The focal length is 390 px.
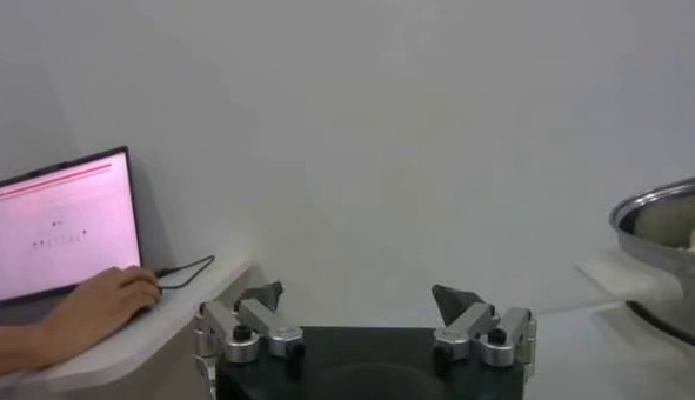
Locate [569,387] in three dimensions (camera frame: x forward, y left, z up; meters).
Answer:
(0.472, -0.271, -0.228)

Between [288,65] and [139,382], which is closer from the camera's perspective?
[288,65]

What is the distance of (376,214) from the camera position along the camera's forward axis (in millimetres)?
659

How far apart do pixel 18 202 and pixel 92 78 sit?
0.285 meters

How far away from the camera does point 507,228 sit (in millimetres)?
633

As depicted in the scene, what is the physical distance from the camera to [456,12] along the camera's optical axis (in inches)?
23.13

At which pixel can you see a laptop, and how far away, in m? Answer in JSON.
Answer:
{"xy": [58, 227], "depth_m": 0.712}

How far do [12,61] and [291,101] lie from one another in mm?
557

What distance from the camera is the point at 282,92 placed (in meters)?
0.651

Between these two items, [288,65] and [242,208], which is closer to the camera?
[288,65]

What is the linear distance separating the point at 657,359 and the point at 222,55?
2.257 feet

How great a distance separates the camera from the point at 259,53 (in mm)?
645

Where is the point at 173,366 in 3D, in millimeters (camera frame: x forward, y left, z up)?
(766, 347, -331)

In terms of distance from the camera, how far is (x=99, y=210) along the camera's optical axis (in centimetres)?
69.6

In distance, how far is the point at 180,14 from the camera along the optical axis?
65.4 centimetres

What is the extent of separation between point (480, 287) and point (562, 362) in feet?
0.546

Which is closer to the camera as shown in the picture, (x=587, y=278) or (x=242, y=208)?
(x=587, y=278)

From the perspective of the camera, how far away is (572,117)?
59.1cm
